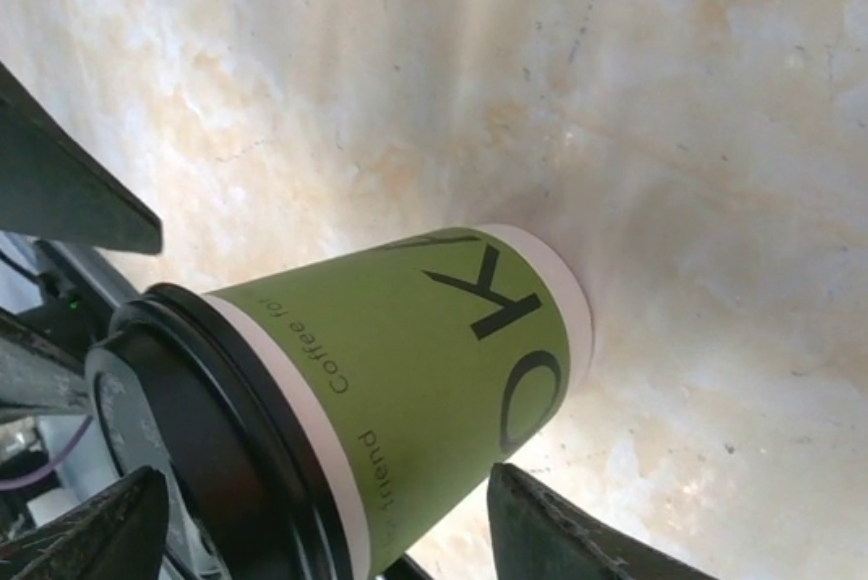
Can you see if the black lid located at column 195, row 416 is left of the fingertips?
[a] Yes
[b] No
a
